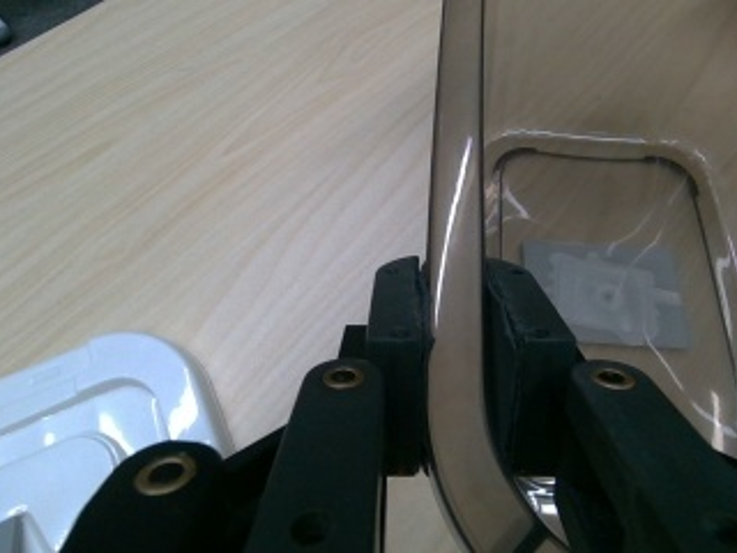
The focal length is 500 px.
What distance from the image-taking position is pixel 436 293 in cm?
8.5

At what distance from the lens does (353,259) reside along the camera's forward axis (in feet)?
0.80

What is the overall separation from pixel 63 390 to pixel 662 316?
0.26m

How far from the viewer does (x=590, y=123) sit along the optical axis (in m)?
0.27

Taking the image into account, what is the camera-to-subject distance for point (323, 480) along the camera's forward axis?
0.05 m

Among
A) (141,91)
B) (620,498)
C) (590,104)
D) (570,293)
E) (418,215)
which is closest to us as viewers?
(620,498)

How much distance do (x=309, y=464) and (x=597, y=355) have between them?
18.7 cm

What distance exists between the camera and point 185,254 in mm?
250

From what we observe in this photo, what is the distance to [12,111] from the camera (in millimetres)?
306

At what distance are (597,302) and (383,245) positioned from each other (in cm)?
10.4

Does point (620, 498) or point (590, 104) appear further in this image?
point (590, 104)

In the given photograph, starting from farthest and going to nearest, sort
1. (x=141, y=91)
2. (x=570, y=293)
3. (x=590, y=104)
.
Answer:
(x=141, y=91) > (x=590, y=104) > (x=570, y=293)

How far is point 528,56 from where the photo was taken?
301 mm

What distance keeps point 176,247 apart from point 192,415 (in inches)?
3.48

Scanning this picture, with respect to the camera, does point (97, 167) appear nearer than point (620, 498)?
No

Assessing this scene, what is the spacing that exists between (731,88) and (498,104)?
0.460 ft

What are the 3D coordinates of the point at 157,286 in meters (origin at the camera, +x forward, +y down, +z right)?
(0.243, 0.005, -0.098)

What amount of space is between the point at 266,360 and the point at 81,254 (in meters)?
0.11

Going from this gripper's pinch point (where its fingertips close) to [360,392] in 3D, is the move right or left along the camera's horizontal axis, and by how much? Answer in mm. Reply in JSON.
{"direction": "left", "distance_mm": 20}

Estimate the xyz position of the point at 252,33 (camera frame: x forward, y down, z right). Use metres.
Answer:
(0.327, -0.156, -0.074)

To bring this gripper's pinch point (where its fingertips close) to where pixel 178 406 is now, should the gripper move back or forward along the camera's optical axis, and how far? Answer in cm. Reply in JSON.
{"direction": "forward", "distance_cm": 9.3}

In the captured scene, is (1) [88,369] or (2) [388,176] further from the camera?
(2) [388,176]

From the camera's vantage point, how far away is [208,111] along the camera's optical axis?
11.64 inches

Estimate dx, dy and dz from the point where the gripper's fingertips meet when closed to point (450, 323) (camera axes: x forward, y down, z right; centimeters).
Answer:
(-2.9, 0.0, -0.5)

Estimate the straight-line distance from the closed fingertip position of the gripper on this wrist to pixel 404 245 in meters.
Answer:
0.13

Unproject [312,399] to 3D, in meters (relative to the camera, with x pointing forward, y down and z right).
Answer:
(0.068, 0.017, -0.007)

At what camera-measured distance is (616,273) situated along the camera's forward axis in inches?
8.98
